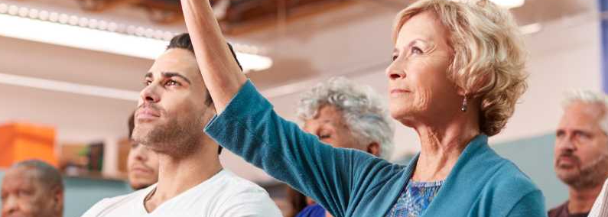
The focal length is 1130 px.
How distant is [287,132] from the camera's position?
6.39ft

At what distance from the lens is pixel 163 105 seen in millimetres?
2364

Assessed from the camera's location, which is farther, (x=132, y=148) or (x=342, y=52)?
(x=342, y=52)

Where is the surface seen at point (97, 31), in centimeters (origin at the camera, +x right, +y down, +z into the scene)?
(-122, -46, 671)

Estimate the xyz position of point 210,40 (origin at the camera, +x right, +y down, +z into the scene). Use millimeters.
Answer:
(-160, -118, 1944)

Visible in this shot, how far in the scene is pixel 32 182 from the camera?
4395mm

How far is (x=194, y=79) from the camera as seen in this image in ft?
7.90

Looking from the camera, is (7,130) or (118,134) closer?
(7,130)

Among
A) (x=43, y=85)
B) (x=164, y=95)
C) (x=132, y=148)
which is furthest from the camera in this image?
(x=43, y=85)

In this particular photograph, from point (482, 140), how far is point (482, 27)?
0.62ft

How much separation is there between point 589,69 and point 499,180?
6.00 meters

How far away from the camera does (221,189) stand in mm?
2247

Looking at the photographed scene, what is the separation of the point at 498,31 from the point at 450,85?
0.13 metres

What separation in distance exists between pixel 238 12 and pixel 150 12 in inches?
31.0

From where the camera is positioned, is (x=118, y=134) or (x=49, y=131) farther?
(x=118, y=134)

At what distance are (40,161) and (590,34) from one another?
4.22 m

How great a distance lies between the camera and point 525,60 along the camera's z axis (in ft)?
6.40

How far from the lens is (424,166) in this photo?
1910 mm

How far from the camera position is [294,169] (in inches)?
77.0

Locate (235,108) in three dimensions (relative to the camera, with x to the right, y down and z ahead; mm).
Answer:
(-117, -1, 1916)

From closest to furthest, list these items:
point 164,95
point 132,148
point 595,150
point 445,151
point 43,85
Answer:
point 445,151, point 164,95, point 595,150, point 132,148, point 43,85

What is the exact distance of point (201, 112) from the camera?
238 cm

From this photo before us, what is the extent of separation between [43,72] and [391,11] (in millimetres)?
2960
